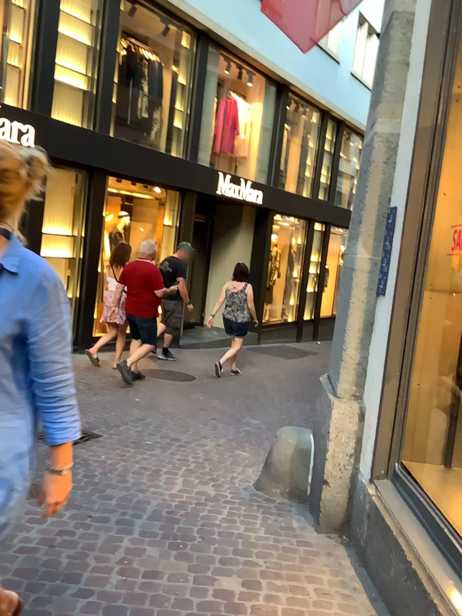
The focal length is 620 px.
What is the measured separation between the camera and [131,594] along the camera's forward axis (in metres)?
2.48

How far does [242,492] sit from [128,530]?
3.00 feet

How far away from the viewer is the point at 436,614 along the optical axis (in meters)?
2.04

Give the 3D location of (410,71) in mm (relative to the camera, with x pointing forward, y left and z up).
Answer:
(2924, -856, 1128)

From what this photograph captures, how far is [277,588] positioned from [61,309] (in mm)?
1715

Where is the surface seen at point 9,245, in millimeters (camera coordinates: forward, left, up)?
(1550, 558, 157)

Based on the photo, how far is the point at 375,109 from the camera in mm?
3376

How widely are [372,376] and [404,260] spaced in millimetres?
674

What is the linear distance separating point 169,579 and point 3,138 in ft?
6.42

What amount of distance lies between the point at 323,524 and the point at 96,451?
174cm

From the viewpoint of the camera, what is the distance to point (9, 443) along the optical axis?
4.93 feet

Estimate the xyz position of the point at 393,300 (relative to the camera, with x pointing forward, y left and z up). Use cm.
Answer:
(299, -78, 3)

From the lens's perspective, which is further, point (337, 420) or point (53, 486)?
point (337, 420)

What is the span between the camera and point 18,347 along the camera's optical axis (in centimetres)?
151

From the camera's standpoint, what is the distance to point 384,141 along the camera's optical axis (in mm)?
3208

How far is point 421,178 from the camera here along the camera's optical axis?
2896 mm

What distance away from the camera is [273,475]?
386 centimetres

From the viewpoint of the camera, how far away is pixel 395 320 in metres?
2.98

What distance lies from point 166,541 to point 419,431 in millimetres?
1331
